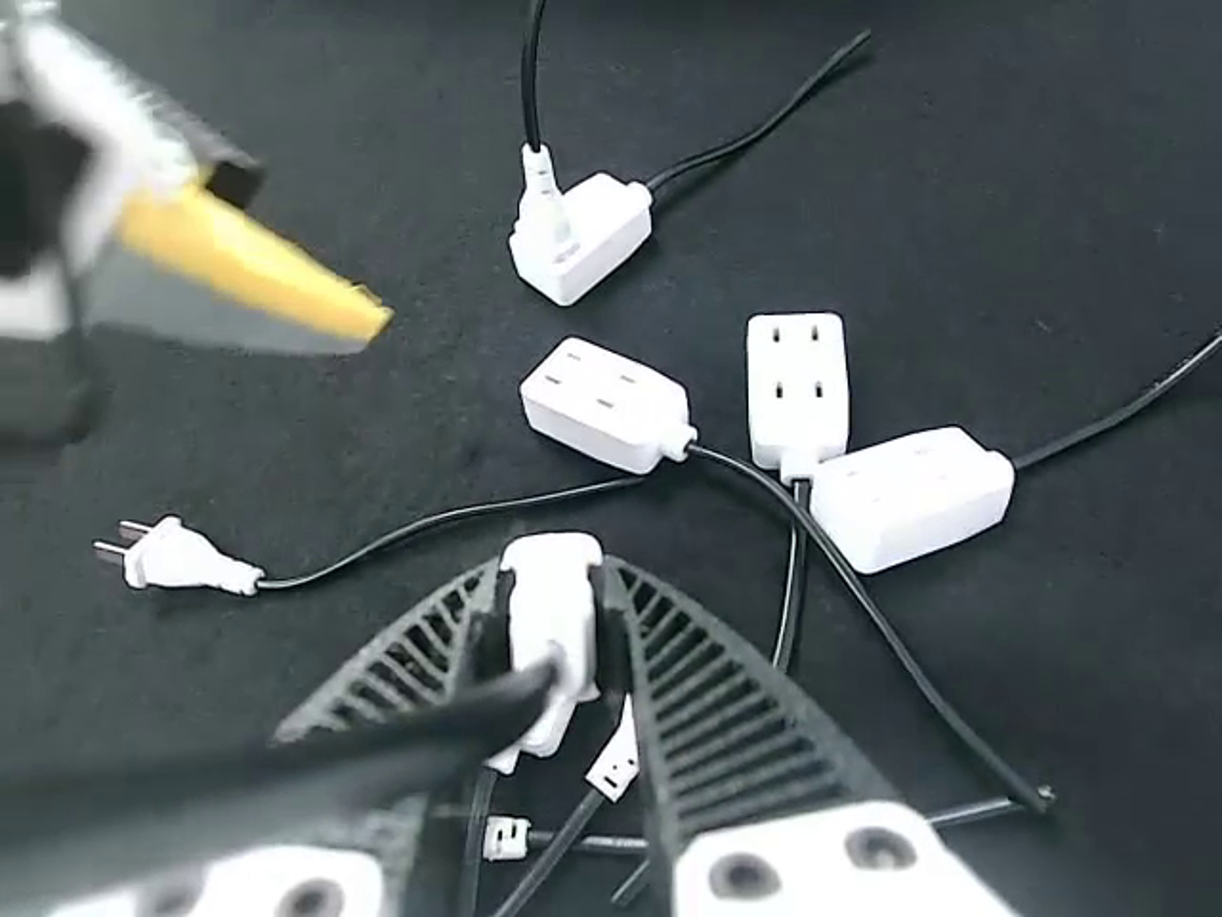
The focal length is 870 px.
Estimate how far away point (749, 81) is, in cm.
36.0
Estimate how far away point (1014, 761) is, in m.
0.216
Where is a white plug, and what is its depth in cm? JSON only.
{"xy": [905, 497], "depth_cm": 23.5}
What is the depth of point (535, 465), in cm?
28.1
